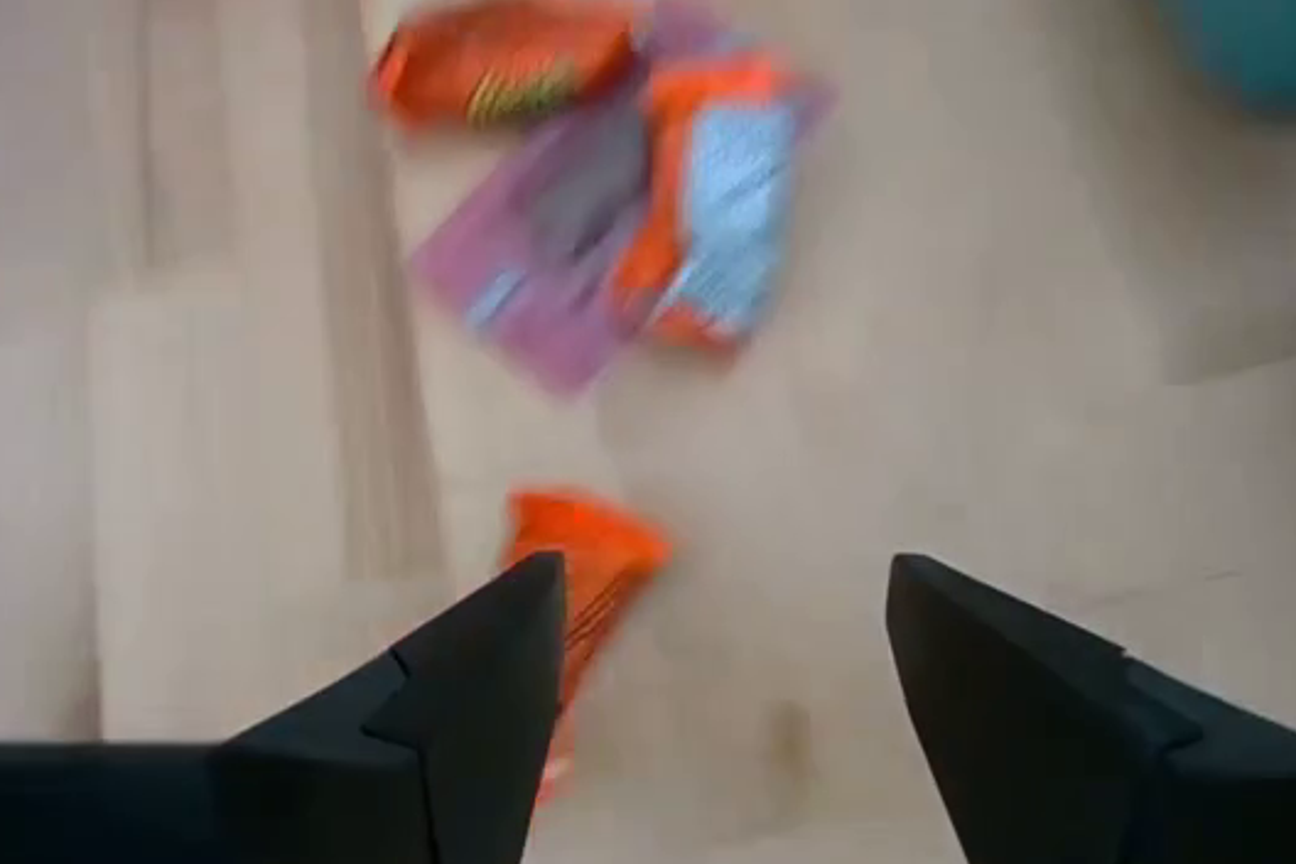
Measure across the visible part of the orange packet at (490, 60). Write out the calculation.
True size ≈ 6.7 cm
Edge pixels: (381, 60), (632, 60)
Size in pixels = 632 - 381 = 251 px
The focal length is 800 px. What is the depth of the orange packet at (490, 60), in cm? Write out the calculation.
Distance from the camera = focal length * true size / size in pixels = 800 * 6.7 / 251 = 21.4 cm
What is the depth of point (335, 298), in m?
0.220
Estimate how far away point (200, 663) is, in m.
0.200
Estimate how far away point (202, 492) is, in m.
0.211
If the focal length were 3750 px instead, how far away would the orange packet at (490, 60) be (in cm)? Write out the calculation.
Distance from the camera = focal length * true size / size in pixels = 3750 * 6.7 / 251 = 100.1 cm
